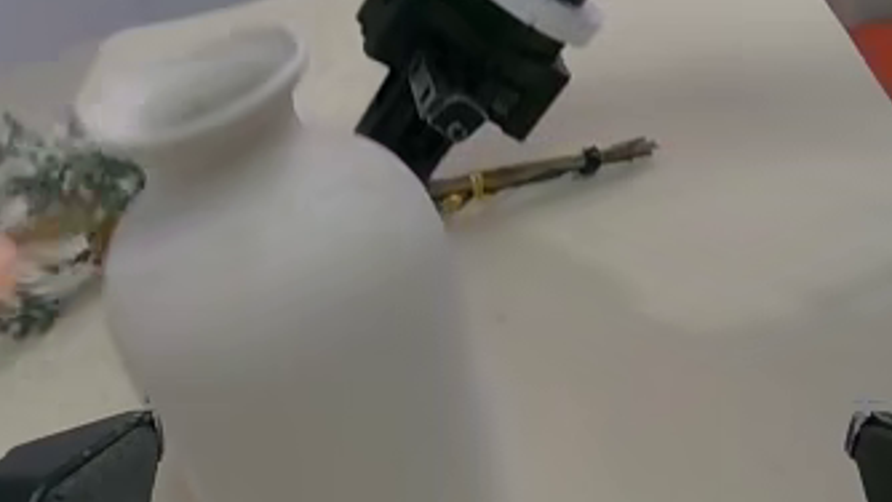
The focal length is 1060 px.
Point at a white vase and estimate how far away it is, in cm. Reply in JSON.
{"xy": [284, 308], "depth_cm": 19.9}
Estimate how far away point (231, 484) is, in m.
0.224
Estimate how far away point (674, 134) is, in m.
0.411
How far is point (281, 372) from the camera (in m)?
0.204
